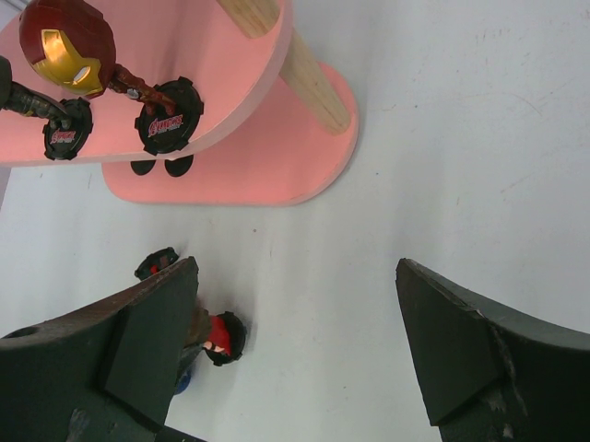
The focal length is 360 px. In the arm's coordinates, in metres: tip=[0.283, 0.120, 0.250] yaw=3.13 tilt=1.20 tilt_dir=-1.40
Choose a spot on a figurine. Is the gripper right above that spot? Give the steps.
Figurine: pixel (66, 36)
Where the gripper would land: (400, 298)
Offset right in the picture ≈ -0.105 m
Offset up in the picture ≈ 0.118 m
Picture right, in the arm's axes = (cos(yaw), sin(yaw)) = (cos(3.13), sin(3.13)) = (-1.000, 0.012)
Picture up, in the arm's axes = (-sin(yaw), cos(yaw)) = (-0.012, -1.000)
Move = offset right × picture right + offset up × picture up = -0.105 × (-1.000, 0.012) + 0.118 × (-0.012, -1.000) = (0.104, -0.119) m
Target = tip + move = (0.283, 0.120) + (0.104, -0.119) = (0.387, 0.001) m
Distance to move = √(0.104² + (-0.119)²) = 0.158 m
Lined up (within 0.02 m)? 0.158 ≥ 0.02, so no
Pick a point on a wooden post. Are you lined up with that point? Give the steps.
Wooden post: pixel (254, 17)
Where the gripper would land: (400, 298)
Offset right in the picture ≈ -0.039 m
Offset up in the picture ≈ 0.163 m
Picture right, in the arm's axes = (cos(yaw), sin(yaw)) = (cos(3.13), sin(3.13)) = (-1.000, 0.012)
Picture up, in the arm's axes = (-sin(yaw), cos(yaw)) = (-0.012, -1.000)
Move = offset right × picture right + offset up × picture up = -0.039 × (-1.000, 0.012) + 0.163 × (-0.012, -1.000) = (0.037, -0.163) m
Target = tip + move = (0.283, 0.120) + (0.037, -0.163) = (0.320, -0.043) m
Distance to move = √(0.037² + (-0.163)²) = 0.167 m
Lined up (within 0.02 m)? 0.167 ≥ 0.02, so no
